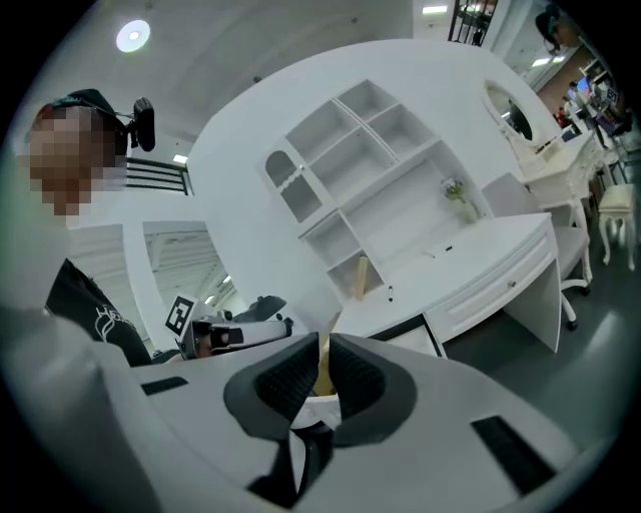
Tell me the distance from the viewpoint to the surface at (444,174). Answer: 76.1 cm.
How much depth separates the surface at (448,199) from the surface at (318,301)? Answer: 45.1 cm.
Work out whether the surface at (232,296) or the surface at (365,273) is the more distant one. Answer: The surface at (232,296).
